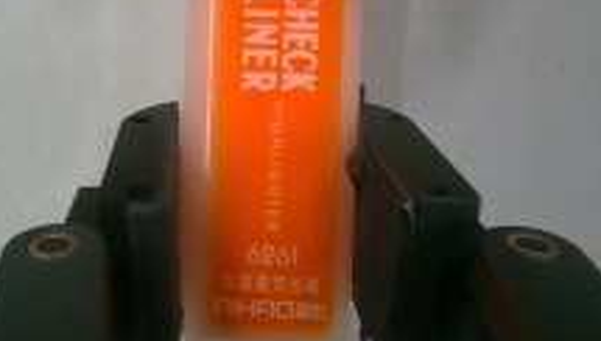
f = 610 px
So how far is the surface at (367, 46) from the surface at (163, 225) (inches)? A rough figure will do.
They're about 3 inches apart.
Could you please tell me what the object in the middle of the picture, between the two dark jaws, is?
It is a highlighter pen.
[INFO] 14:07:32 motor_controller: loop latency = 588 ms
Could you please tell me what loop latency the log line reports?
588 ms
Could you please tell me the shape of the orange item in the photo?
It is long and straight-sided, like an upright bar.
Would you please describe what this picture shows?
An orange AIHAO highlighter is positioned between the two dark jaws of a gripper, against a plain light grey background.
